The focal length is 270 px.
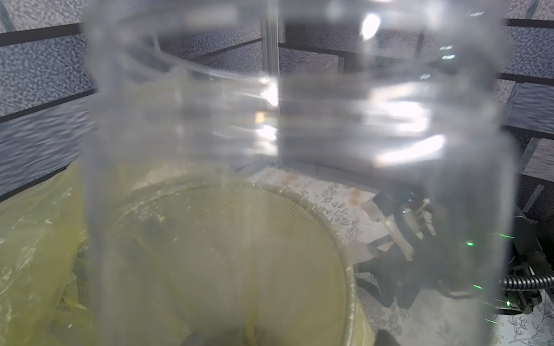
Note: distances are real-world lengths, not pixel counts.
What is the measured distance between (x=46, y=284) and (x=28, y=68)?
374 mm

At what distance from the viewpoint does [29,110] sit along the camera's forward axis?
39.7cm

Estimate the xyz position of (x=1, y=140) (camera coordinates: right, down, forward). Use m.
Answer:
(-0.369, -0.040, 0.379)

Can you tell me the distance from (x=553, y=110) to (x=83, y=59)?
819mm

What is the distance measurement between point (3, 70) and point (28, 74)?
2.4 centimetres

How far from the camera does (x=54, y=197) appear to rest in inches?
6.44

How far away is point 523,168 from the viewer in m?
0.56

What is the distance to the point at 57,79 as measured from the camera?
1.368 ft

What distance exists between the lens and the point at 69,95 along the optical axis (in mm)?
434

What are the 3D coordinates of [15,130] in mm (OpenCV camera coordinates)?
(-360, -54, 389)

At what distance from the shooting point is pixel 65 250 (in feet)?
0.52

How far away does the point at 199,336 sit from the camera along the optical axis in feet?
0.66

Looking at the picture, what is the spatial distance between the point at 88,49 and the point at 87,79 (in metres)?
0.04

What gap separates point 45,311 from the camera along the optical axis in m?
0.14

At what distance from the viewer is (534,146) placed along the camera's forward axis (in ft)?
1.77

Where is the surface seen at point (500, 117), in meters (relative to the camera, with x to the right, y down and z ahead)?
(0.456, -0.104, 0.550)

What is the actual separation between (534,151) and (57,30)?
85.8 cm
